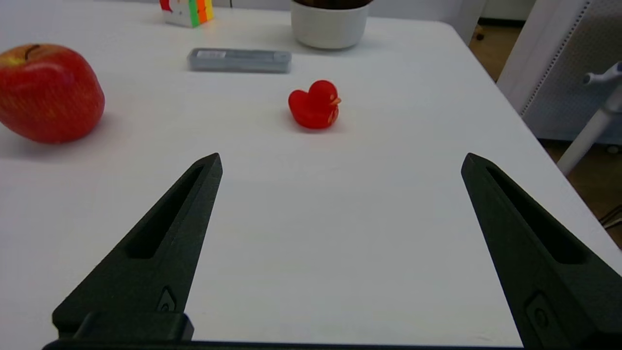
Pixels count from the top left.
Q: Between the spot at pixel (392, 153) and the spot at pixel (415, 171), how far is it, in cm?
A: 2.9
Q: Is the spot at pixel (595, 55) out past 80cm from the camera? (yes/no)
A: yes
Q: Please estimate how far the spot at pixel (176, 269) lies from the spot at pixel (455, 246). Report lengths in cm.
A: 19.0
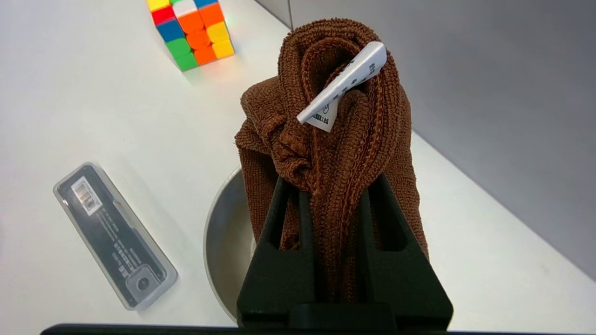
Q: Between the cloth located at (335, 116) and the spot at pixel (485, 320), how far is it, in cm?
A: 19.5
Q: Is the cloth located at (335, 116) out past 5cm from the camera? (yes/no)
A: yes
Q: Please estimate how far the spot at pixel (269, 129) lies from the bowl located at (228, 246). Report lengths in cm.
A: 10.2
